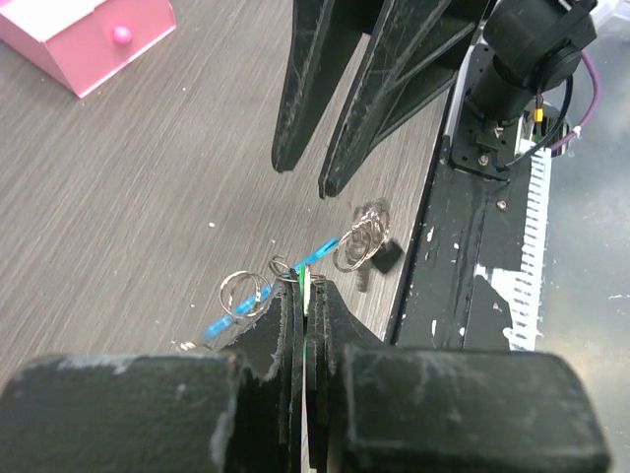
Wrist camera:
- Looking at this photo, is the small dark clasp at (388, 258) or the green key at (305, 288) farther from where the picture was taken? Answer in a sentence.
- Measured from the camera, the farther of the small dark clasp at (388, 258) and the green key at (305, 288) is the small dark clasp.
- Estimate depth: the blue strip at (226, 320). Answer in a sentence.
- The blue strip at (226, 320) lies at roughly 34.3 cm from the camera.
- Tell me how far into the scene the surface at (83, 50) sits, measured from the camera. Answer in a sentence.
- The distance between the lens and the surface at (83, 50) is 38.6 cm.
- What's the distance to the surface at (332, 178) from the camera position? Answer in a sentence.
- In camera coordinates, the surface at (332, 178) has a depth of 12.8 cm.
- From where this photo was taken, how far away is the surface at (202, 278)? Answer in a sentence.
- The camera sees the surface at (202, 278) at a depth of 35.6 cm.
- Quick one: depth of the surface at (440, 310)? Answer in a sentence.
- Measured from the camera, the surface at (440, 310) is 36.5 cm away.
